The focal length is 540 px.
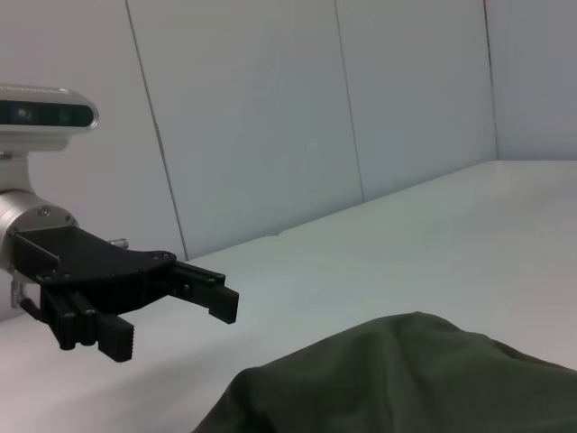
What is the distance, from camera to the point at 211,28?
0.896 m

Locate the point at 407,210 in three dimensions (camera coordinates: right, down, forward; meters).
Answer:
(0.198, -0.013, 0.955)

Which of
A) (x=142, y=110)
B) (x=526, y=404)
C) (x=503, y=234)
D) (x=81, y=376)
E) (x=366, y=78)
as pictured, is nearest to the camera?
(x=526, y=404)

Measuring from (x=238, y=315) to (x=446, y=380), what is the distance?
274 millimetres

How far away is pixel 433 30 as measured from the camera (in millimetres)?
1130

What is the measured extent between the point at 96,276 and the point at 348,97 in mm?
788

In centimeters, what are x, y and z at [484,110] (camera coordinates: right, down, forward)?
(42.7, -24.1, 123.1)

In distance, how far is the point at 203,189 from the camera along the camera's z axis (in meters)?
0.917

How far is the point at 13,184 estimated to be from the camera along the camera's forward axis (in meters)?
0.413

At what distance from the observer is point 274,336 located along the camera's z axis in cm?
54.3

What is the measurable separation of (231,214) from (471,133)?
1.985ft

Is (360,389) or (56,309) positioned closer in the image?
(56,309)

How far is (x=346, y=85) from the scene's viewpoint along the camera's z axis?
104.4 cm

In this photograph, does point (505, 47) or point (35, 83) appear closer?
point (35, 83)

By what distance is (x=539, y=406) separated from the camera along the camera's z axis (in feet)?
1.176

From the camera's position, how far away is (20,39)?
76.1 cm

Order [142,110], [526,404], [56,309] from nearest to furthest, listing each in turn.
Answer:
[56,309] < [526,404] < [142,110]

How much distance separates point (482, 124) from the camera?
123.5 centimetres

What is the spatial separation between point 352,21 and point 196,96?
1.134 feet

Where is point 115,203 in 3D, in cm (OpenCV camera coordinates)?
(-27.4, -2.3, 84.8)

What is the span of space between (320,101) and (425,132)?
0.887 feet

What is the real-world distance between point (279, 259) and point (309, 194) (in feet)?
0.822

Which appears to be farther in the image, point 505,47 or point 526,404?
point 505,47
